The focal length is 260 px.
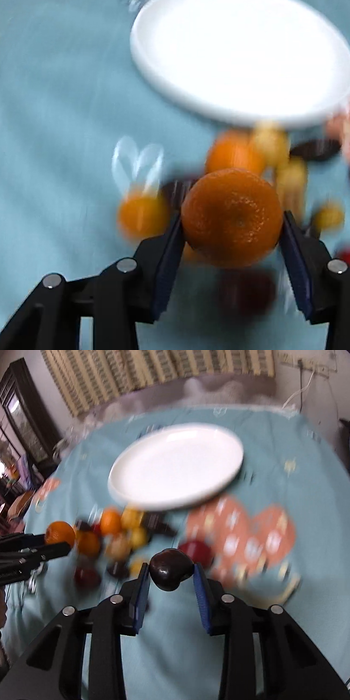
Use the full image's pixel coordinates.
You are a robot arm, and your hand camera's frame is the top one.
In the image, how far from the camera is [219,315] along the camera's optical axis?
0.166 m

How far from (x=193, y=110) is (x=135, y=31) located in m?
0.107

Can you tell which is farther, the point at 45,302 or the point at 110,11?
the point at 110,11

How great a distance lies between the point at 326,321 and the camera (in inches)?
2.27

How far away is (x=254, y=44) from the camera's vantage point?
27.2 cm

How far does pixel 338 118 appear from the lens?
0.231m

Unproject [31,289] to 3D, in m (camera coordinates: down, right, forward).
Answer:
(0.091, -0.119, 0.171)

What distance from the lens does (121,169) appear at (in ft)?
0.695

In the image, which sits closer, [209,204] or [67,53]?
[209,204]

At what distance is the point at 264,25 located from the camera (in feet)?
0.949

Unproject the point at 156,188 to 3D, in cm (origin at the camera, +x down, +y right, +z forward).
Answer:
(1.1, -1.5, 20.6)

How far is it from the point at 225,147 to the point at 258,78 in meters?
0.119

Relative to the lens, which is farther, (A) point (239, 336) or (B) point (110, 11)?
(B) point (110, 11)

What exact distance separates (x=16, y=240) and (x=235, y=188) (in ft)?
0.615

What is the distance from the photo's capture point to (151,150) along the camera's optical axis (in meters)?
0.219

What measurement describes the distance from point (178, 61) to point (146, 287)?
239mm

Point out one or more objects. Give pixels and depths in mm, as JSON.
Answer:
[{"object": "empty white plate", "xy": [244, 51], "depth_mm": 267}, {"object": "round table", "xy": [32, 72], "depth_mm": 257}]

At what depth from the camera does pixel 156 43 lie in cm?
26.0
